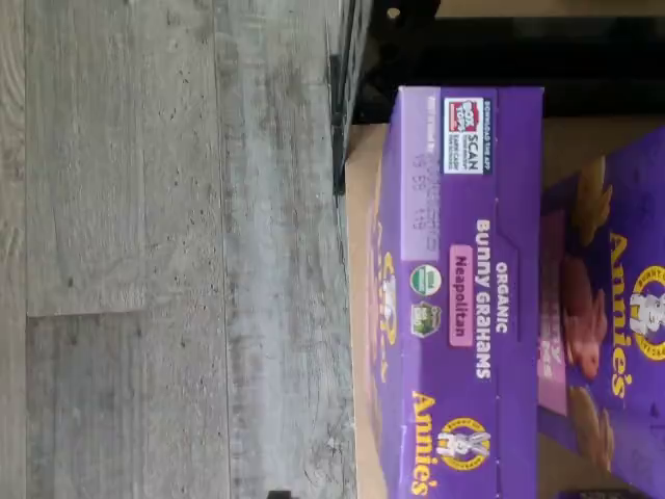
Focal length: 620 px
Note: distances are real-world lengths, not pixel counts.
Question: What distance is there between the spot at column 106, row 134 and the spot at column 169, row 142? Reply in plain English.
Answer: That's roughly 4.7 centimeters.

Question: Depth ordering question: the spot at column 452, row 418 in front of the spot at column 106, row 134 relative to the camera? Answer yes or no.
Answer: yes

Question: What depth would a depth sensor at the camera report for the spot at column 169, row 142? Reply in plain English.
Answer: 47.4 centimeters.

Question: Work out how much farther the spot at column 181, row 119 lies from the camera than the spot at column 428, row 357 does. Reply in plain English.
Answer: Approximately 28.2 centimeters.

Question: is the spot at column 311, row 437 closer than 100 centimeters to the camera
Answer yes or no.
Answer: yes

